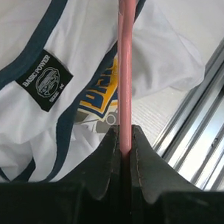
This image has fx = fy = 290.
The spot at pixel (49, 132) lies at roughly 25.2 centimeters from the camera.
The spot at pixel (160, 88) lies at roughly 34.7 centimeters from the camera.
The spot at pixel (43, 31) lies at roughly 24.2 centimeters from the camera.
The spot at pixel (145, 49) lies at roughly 34.8 centimeters from the camera.
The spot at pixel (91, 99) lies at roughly 27.5 centimeters from the camera.
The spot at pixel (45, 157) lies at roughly 26.2 centimeters from the camera.
